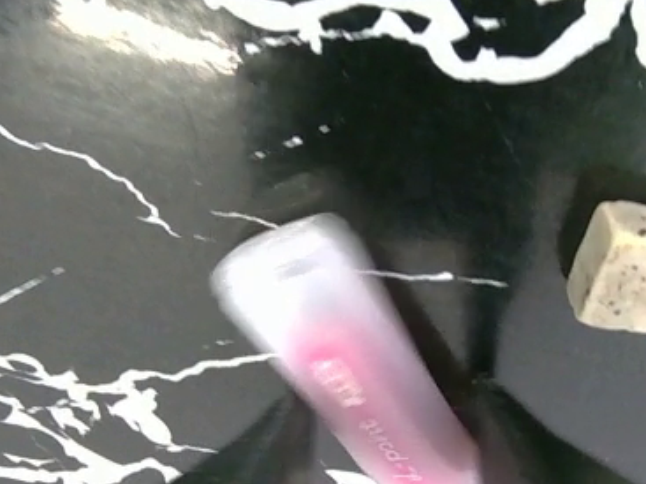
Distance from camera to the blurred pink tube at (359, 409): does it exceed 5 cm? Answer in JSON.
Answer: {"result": true}
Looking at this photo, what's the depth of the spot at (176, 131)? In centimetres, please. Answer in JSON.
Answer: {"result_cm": 11.4}
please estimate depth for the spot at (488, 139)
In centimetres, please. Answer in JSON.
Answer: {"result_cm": 11.0}
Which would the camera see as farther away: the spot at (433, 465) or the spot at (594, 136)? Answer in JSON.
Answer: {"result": "spot at (433, 465)"}
